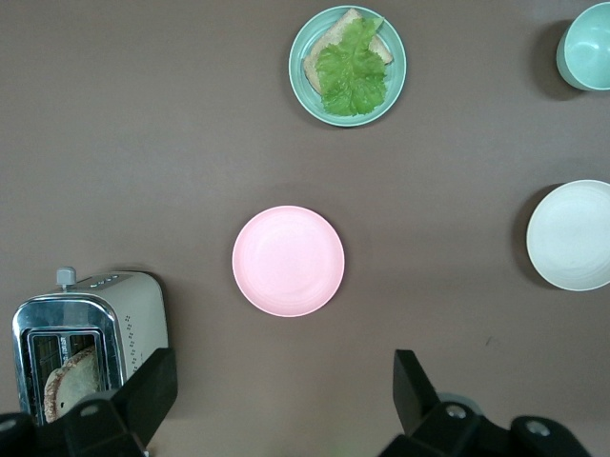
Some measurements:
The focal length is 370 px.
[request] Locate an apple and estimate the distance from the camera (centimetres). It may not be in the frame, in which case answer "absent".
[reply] absent
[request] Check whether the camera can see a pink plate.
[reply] Yes
